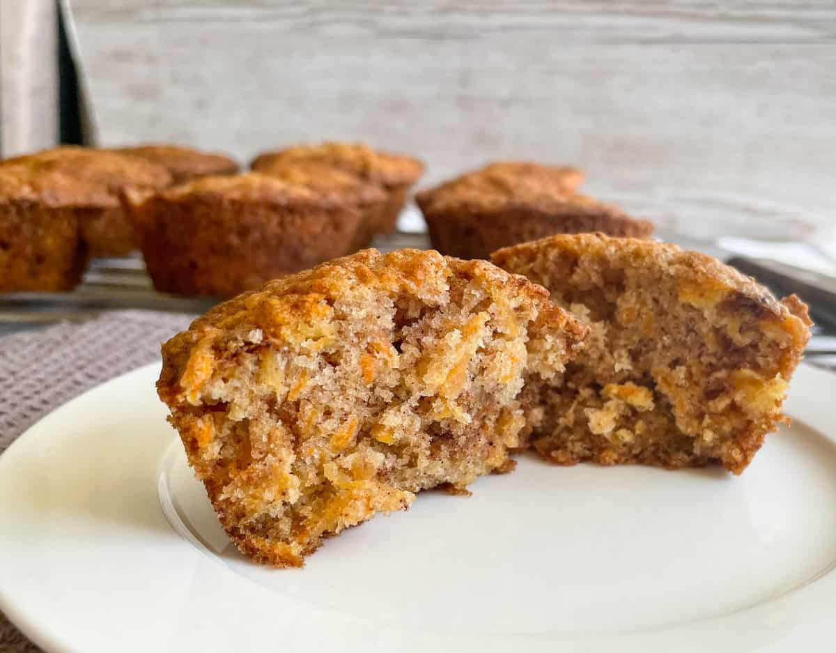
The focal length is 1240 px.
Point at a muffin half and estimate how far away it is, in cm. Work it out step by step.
Location: (358, 389)
Edges: (187, 453), (565, 313)
Apparent size = √((565 - 187)² + (453 - 313)²) = 403 px
Real size ≈ 6.5 cm
Depth = focal length × real size / apparent size = 1240 × 6.5 / 403 = 20.0 cm
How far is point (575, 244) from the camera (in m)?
0.227
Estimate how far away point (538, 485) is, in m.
0.222
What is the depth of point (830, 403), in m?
0.249
